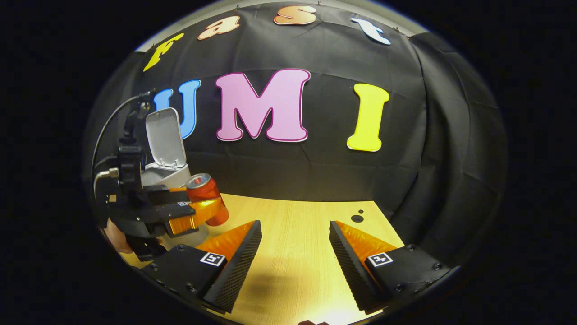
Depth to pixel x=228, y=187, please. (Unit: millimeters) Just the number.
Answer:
627
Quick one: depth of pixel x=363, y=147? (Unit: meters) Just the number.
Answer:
0.498
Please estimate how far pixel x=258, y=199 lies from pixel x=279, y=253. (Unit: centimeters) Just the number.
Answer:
33.9
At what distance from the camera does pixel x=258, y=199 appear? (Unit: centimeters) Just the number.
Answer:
64.9
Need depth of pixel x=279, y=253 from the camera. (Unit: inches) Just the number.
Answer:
14.0
